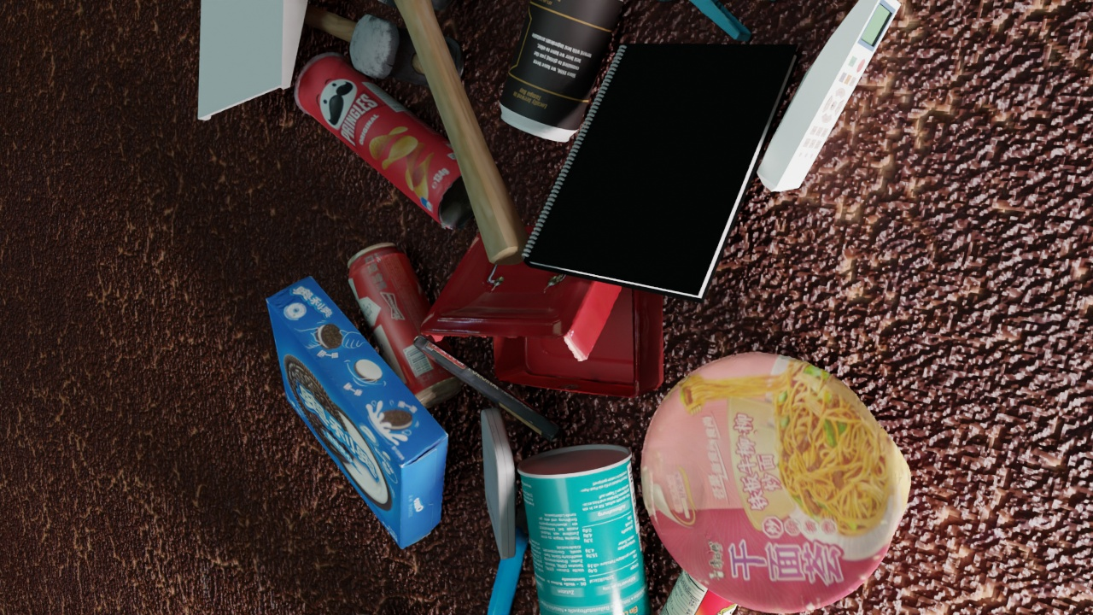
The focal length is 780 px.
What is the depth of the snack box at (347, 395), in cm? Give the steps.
Opposite edges: (266, 298), (439, 522)
Physical span ~ 29.4 cm
Span in pixels = sqrt((439 - 266)**2 + (522 - 298)**2) = 283 px
Distance = focal length * physical span / span in pixels = 780 * 29.4 / 283 = 81.0 cm
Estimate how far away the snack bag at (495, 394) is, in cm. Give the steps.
Opposite edges: (414, 340), (557, 436)
Physical span ~ 15.8 cm
Span in pixels = sqrt((557 - 414)**2 + (436 - 340)**2) = 172 px
Distance = focal length * physical span / span in pixels = 780 * 15.8 / 172 = 71.7 cm
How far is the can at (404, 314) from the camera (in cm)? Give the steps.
Opposite edges: (368, 246), (440, 402)
Physical span ~ 17.6 cm
Span in pixels = sqrt((440 - 368)**2 + (402 - 246)**2) = 172 px
Distance = focal length * physical span / span in pixels = 780 * 17.6 / 172 = 79.8 cm
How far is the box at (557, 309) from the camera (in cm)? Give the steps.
Opposite edges: (429, 310), (663, 382)
Physical span ~ 20.9 cm
Span in pixels = sqrt((663 - 429)**2 + (382 - 310)**2) = 245 px
Distance = focal length * physical span / span in pixels = 780 * 20.9 / 245 = 66.5 cm
